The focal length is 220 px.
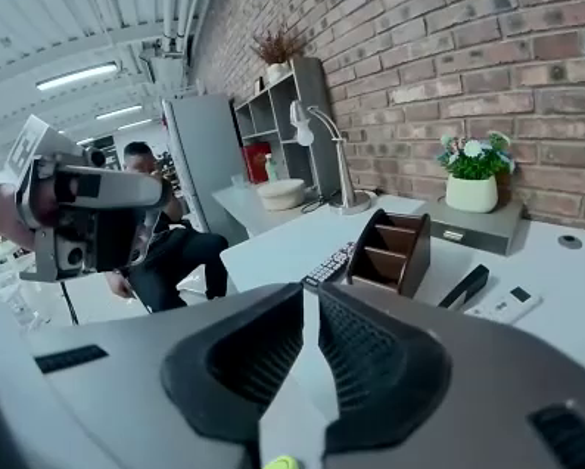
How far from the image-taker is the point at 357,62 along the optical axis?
0.600 m

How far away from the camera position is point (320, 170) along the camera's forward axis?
2.912 feet

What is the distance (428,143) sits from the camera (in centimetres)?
55.4

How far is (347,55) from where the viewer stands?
2.022ft

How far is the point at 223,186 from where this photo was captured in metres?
1.913

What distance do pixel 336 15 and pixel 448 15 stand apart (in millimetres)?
433

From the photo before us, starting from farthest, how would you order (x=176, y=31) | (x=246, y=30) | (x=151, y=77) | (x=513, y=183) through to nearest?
1. (x=151, y=77)
2. (x=176, y=31)
3. (x=246, y=30)
4. (x=513, y=183)

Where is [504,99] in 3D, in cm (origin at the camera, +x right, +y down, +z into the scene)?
(49.0, -27.5, 32.0)

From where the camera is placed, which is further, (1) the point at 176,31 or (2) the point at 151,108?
(2) the point at 151,108

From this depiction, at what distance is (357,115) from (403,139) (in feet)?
0.696

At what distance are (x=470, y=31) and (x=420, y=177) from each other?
445 millimetres

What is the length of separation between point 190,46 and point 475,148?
4.031 m

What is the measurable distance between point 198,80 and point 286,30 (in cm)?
281.5

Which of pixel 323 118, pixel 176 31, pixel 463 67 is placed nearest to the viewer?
pixel 463 67

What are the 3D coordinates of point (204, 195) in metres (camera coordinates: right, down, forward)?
(-0.769, -0.314, 1.861)

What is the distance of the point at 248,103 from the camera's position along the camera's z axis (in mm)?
1181

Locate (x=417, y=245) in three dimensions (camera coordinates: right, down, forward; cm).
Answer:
(20.1, 2.5, 33.8)

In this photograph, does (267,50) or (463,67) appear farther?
(267,50)

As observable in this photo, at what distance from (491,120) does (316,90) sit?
64.3 centimetres

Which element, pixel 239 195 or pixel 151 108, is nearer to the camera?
pixel 239 195

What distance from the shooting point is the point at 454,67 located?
1.220 ft

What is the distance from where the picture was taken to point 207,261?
1.349m

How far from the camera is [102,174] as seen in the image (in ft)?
0.510
